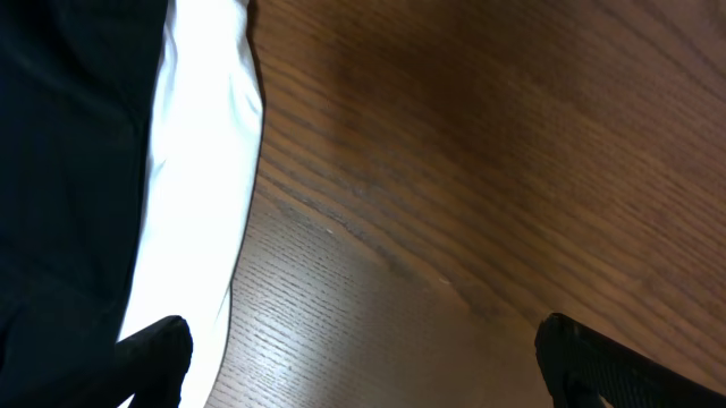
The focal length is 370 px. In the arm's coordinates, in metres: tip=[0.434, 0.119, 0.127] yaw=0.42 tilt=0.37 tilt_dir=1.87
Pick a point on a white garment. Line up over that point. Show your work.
White garment: at (208, 103)
Spot straight below the gripper: (354, 238)
Offset right in the image: about -0.084 m
Offset up in the image: about 0.079 m
Image right, in the arm's axes = (cos(yaw), sin(yaw)) = (cos(0.42), sin(0.42)) = (0.913, 0.408)
Image up, in the arm's axes = (-sin(yaw), cos(yaw)) = (-0.408, 0.913)
Move = offset right * image right + offset up * image up = -0.084 * (0.913, 0.408) + 0.079 * (-0.408, 0.913) = (-0.109, 0.038) m
Goal = tip + move = (0.434, 0.119) + (-0.109, 0.038) = (0.325, 0.157) m
Distance to move = sqrt((-0.109)^2 + 0.038^2) = 0.115 m
Already lined up (within 0.02 m)? 0.115 >= 0.02, so no
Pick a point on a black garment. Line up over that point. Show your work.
Black garment: at (79, 44)
Spot straight below the gripper: (354, 238)
Offset right in the image: about -0.147 m
Offset up in the image: about 0.108 m
Image right, in the arm's axes = (cos(yaw), sin(yaw)) = (cos(0.42), sin(0.42)) = (0.913, 0.408)
Image up, in the arm's axes = (-sin(yaw), cos(yaw)) = (-0.408, 0.913)
Move = offset right * image right + offset up * image up = -0.147 * (0.913, 0.408) + 0.108 * (-0.408, 0.913) = (-0.178, 0.039) m
Goal = tip + move = (0.434, 0.119) + (-0.178, 0.039) = (0.256, 0.158) m
Distance to move = sqrt((-0.178)^2 + 0.039^2) = 0.182 m
Already lined up (within 0.02 m)? 0.182 >= 0.02, so no
